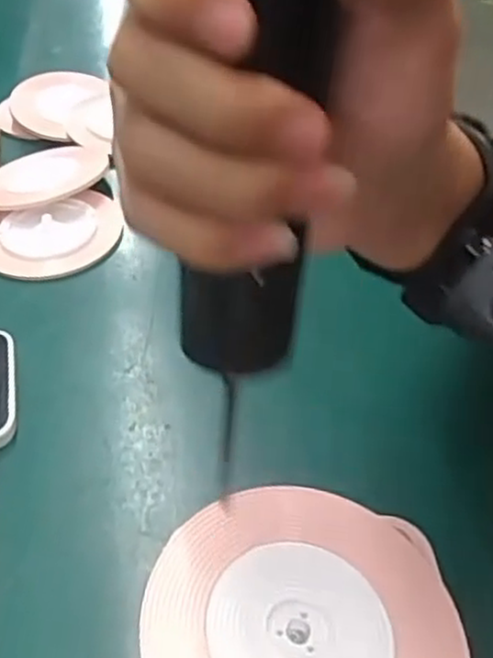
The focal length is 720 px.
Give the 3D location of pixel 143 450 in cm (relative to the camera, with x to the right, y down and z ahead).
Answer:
(-5.2, 5.8, 37.3)

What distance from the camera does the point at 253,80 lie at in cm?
15.3

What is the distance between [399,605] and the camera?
0.903 feet

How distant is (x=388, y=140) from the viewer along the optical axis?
0.598ft

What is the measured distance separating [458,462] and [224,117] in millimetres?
265

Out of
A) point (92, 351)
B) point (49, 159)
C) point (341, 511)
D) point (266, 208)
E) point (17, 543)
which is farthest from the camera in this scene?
point (49, 159)

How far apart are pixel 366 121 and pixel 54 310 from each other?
0.990 feet

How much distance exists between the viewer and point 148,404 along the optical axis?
0.389 meters

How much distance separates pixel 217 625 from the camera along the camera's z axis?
26.8 cm

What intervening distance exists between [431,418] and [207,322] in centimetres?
20.0

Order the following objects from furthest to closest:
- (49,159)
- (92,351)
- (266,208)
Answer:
(49,159)
(92,351)
(266,208)

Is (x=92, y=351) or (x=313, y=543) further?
(x=92, y=351)

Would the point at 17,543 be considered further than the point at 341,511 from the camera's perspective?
Yes

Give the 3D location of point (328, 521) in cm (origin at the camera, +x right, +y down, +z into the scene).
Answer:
(2.8, 6.8, 29.2)

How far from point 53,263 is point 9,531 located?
0.181 m

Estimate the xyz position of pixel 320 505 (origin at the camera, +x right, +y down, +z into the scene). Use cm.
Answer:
(2.6, 6.3, 29.6)

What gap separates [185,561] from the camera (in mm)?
282

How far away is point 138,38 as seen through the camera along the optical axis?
15.0 cm

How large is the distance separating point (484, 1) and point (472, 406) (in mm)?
2312

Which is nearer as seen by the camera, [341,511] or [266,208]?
[266,208]

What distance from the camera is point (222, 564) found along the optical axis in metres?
0.281

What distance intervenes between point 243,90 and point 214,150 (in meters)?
0.016

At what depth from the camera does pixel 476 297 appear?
0.254 metres
